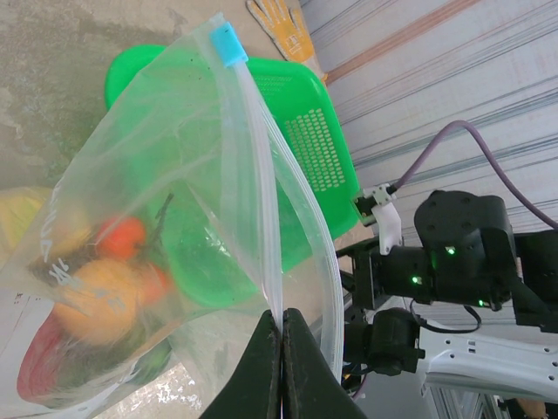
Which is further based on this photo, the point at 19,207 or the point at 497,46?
the point at 497,46

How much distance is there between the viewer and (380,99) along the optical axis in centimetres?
76.9

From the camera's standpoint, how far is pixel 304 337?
7.5 centimetres

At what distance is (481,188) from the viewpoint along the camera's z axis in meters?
0.684

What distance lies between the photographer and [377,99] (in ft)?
2.537

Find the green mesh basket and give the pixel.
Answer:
(301, 114)

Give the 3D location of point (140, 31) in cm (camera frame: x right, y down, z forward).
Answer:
(-17.5, -22.8, 43.7)

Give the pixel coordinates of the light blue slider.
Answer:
(228, 44)

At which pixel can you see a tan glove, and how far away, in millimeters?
(279, 21), 675 millimeters

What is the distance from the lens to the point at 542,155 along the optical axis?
0.615 meters

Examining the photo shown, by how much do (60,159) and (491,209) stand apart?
40.0 cm

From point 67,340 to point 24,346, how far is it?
27 millimetres

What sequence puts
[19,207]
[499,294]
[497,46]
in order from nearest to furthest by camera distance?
[19,207], [499,294], [497,46]

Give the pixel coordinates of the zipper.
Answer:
[262,201]

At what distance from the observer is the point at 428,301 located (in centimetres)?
35.2

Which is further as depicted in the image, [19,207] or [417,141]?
[417,141]

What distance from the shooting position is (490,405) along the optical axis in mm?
1037

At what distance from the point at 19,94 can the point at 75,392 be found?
27.3cm

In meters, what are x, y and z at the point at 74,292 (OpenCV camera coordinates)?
(-0.155, 0.066, 0.259)

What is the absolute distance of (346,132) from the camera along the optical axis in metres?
0.837

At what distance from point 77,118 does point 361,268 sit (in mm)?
341
